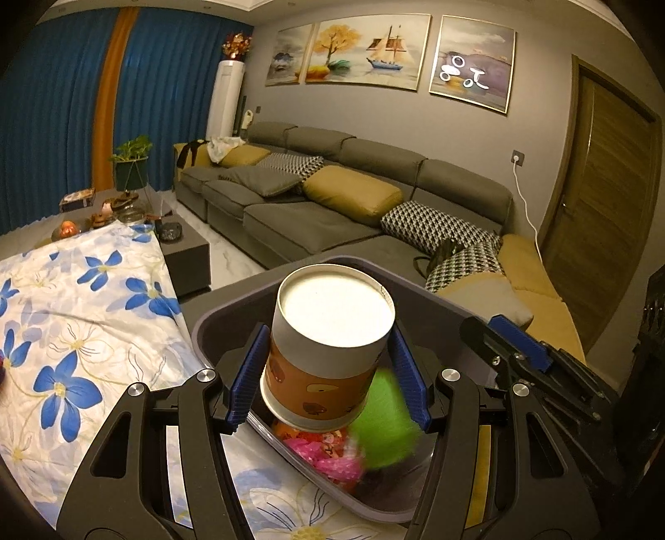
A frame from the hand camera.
### So how far away from us is the surface at (388, 126) in this picture in cm?
170cm

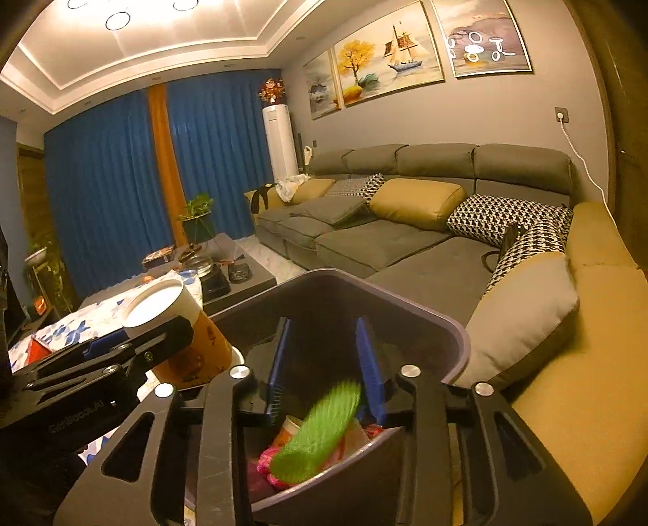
### So how far away from us is the surface at (331, 229) in this picture in cm?
163cm

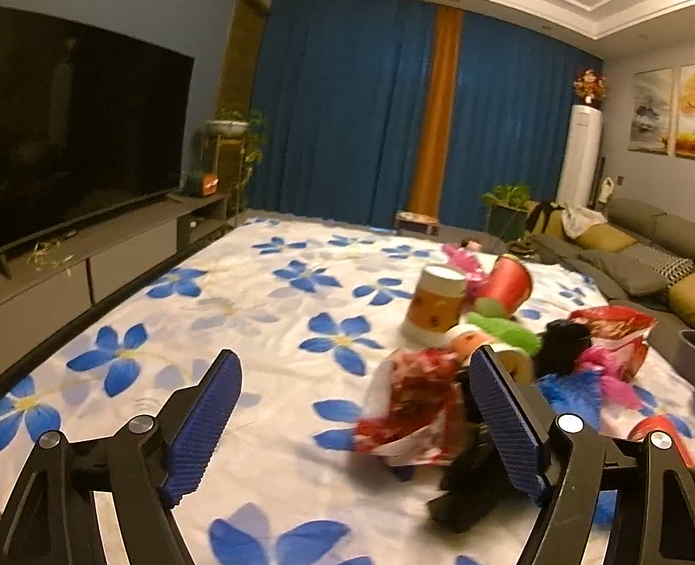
### So how far away from us is the surface at (216, 184) in this picture in cm?
221cm

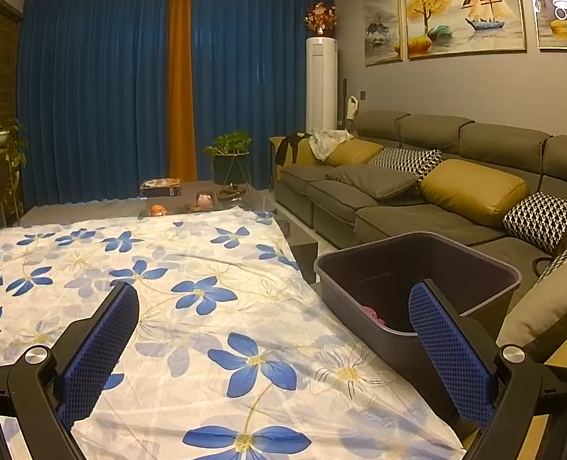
### So how far away from us is the surface at (224, 126) in this picture in cm?
327cm

